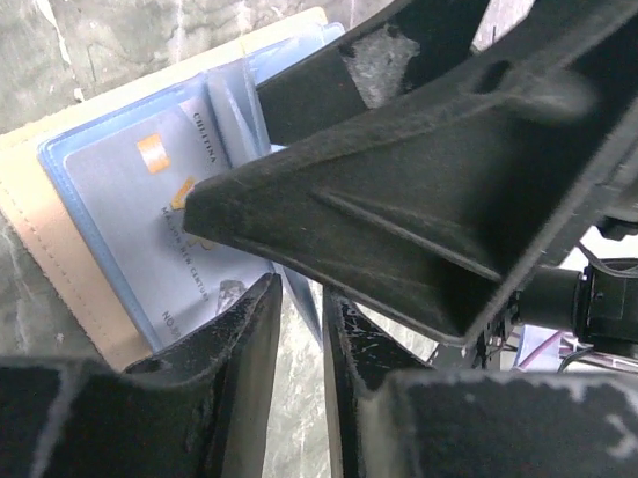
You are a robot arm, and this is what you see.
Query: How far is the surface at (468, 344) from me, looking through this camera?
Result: Estimated at 0.115m.
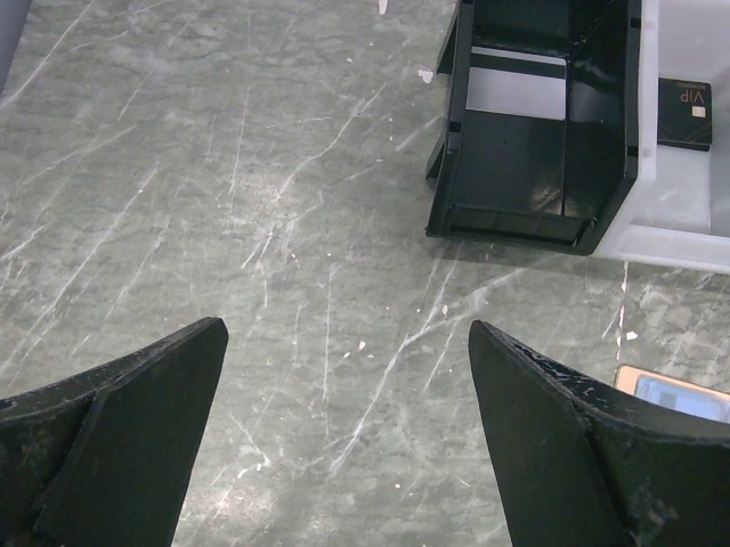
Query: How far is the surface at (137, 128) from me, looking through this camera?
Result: Estimated at 0.345m.
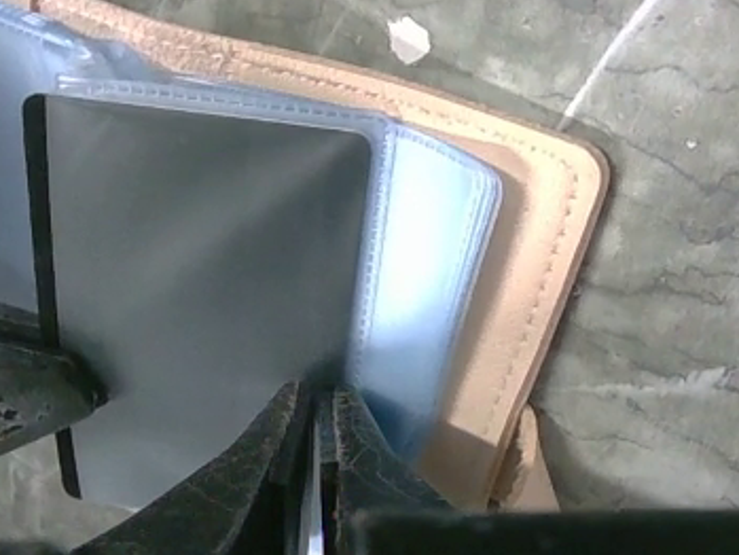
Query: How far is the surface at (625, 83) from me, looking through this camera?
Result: Estimated at 0.110m.
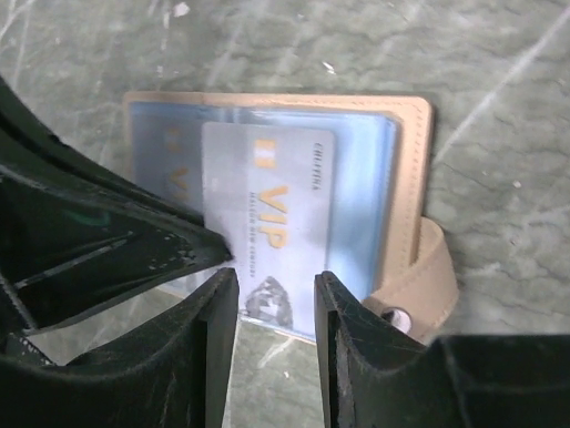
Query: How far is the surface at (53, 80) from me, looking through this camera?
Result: Estimated at 0.273m.
